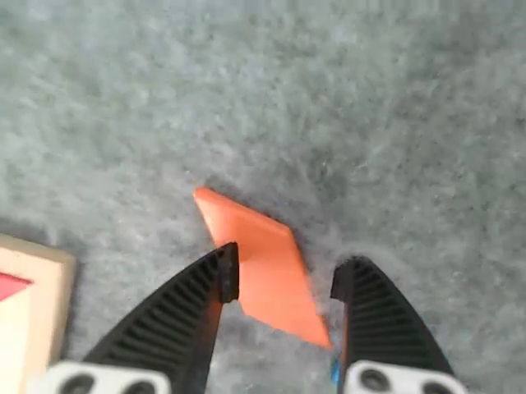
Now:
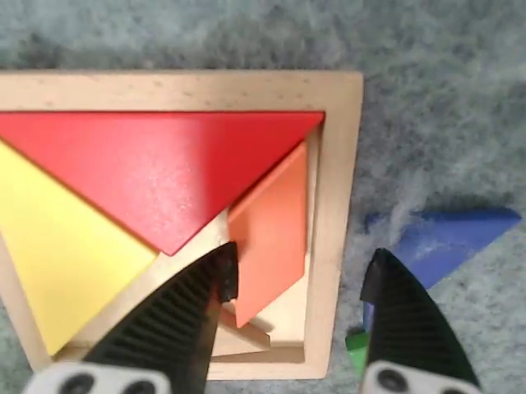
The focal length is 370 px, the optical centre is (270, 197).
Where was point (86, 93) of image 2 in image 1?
out of view
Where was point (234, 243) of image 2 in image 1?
out of view
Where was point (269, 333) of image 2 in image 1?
out of view
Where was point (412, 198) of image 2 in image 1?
hidden
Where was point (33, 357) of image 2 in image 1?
out of view
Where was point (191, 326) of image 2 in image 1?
on the gripper
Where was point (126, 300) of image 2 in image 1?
out of view
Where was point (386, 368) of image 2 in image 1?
on the gripper
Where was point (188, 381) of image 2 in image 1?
on the gripper
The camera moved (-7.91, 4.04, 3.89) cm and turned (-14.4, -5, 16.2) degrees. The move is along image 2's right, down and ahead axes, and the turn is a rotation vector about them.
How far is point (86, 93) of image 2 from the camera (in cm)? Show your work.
Match in image 1: out of view, so can't triangulate
Depth by eye ≈ 10.3 cm
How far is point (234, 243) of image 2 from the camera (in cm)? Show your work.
Match in image 1: out of view, so can't triangulate
Depth by eye ≈ 12.8 cm
